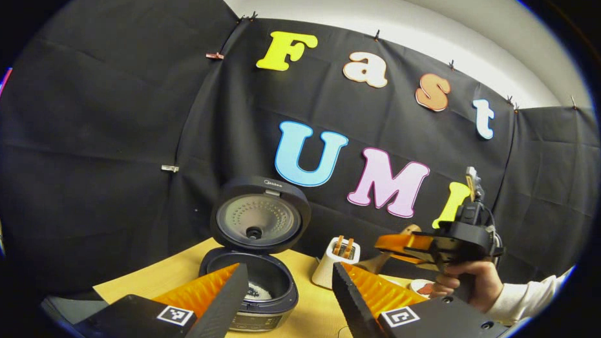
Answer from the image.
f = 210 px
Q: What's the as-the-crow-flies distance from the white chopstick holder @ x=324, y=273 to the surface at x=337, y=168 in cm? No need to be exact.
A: 54 cm
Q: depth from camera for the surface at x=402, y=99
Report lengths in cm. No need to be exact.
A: 94 cm
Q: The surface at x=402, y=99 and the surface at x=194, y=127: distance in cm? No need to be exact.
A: 112 cm
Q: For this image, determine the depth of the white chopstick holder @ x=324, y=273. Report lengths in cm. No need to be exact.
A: 66 cm
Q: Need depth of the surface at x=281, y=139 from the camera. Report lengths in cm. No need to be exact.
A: 102 cm
